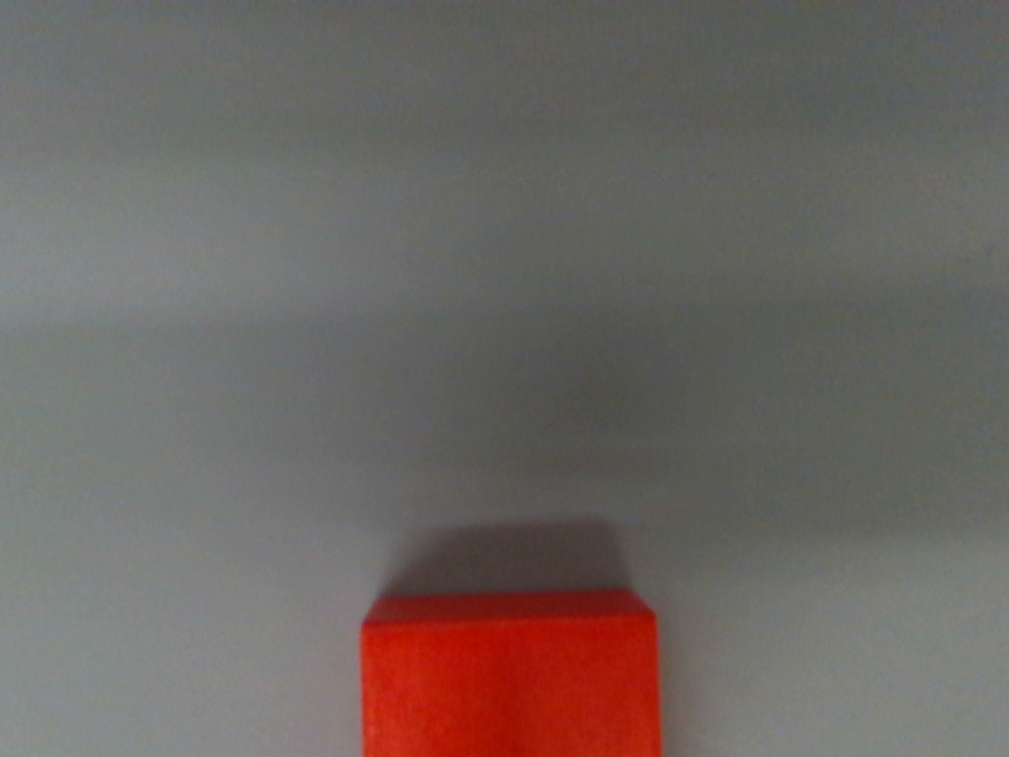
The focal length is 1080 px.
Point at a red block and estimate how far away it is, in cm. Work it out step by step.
Location: (538, 684)
Endpoints: (363, 729), (656, 722)
Span in pixels = sqrt((656 - 363)^2 + (729 - 722)^2) = 293 px
True span: about 4.4 cm
Distance from the camera = focal length * true span / span in pixels = 1080 * 4.4 / 293 = 16.2 cm
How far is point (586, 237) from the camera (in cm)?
18.0
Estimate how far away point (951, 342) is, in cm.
18.2
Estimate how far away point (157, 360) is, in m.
0.18
